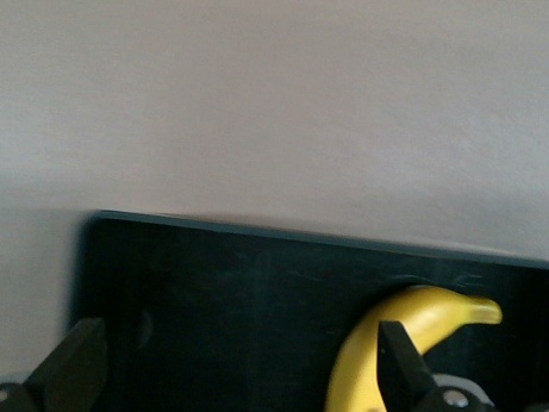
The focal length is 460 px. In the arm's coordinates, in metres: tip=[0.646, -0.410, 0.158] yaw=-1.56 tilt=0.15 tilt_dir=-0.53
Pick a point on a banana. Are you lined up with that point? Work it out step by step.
Banana: pixel (429, 312)
Spot straight below the gripper: (239, 270)
Offset right in the image ≈ 0.122 m
Offset up in the image ≈ -0.026 m
Image right, in the arm's axes = (cos(yaw), sin(yaw)) = (cos(-1.56), sin(-1.56)) = (0.011, -1.000)
Image up, in the arm's axes = (-sin(yaw), cos(yaw)) = (1.000, 0.011)
Move = offset right * image right + offset up * image up = 0.122 * (0.011, -1.000) + (-0.026) * (1.000, 0.011) = (-0.025, -0.122) m
New position = tip + move = (0.646, -0.410) + (-0.025, -0.122) = (0.621, -0.532) m
Length of the move = sqrt((-0.025)^2 + (-0.122)^2) = 0.125 m
Lined up (within 0.02 m)? 0.125 >= 0.02, so no
